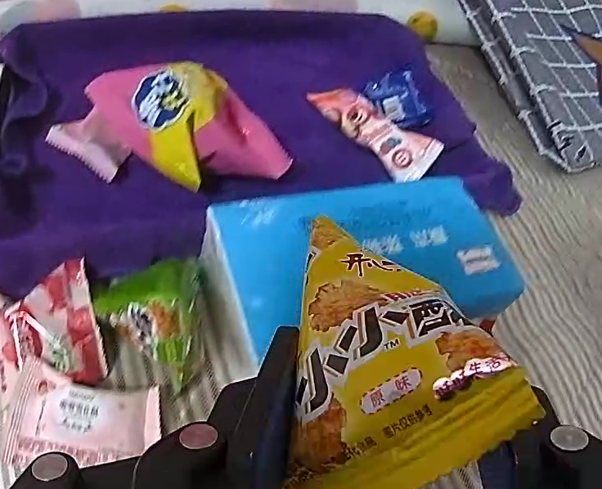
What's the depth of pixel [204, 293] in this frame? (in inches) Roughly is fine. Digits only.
11
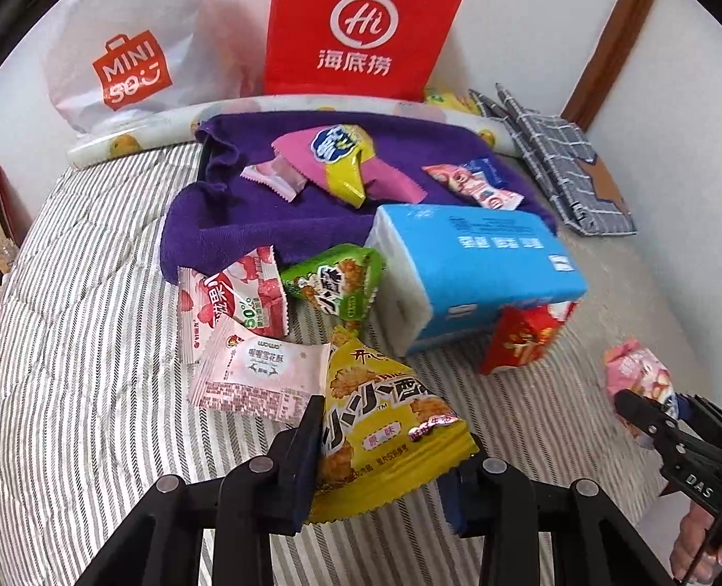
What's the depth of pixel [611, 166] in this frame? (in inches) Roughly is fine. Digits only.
21
